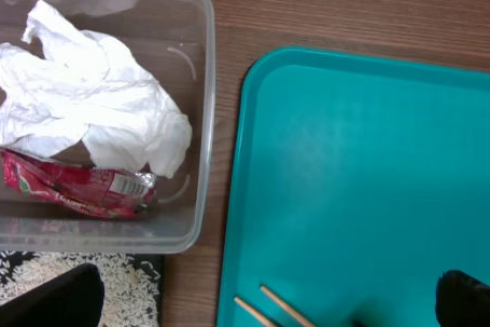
gripper move toward the thin wooden chopstick at pixel (242, 303) = Left: 1.1 in / down: 8.0 in / forward: 6.8 in.
left or right from the fingertips to the red wrapper = Left.
approach-axis distance from the gripper tips to the red wrapper = 7.6 in.
